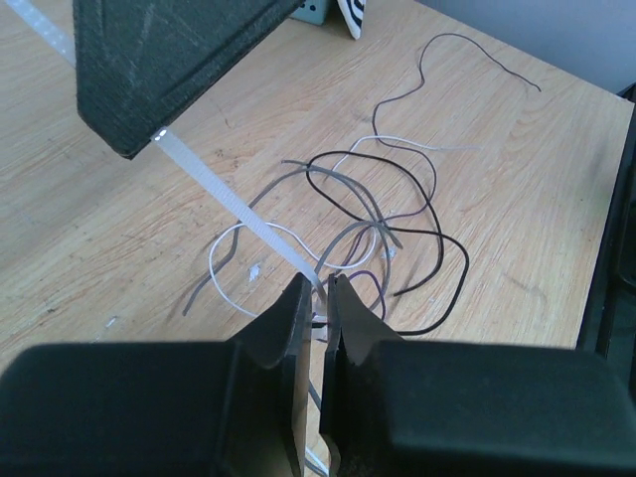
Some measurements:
From the camera, how far is pixel 254,246? A rough figure will do.
32 centimeters from the camera.
Depth to pixel 69,263, please. A rough figure will do.
Roughly 29 centimeters from the viewpoint.
Give me the range from the camera to pixel 561,37. A rough figure will do.
About 58 centimeters from the camera.
Pixel 162,107 is how far from the camera? A rough figure will do.
Looks like 8 centimeters.
How far does the camera sit from pixel 342,17? A rough figure will do.
It's about 54 centimeters away.
